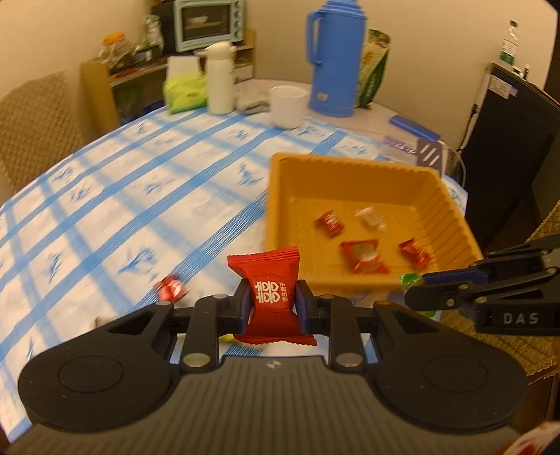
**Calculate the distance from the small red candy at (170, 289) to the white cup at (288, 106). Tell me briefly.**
44.0 centimeters

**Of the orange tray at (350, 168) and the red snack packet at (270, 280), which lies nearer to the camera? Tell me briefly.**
That would be the red snack packet.

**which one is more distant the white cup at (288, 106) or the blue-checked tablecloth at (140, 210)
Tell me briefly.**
The white cup is the more distant one.

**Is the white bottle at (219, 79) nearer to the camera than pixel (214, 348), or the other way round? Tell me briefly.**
Should be pixel (214, 348).

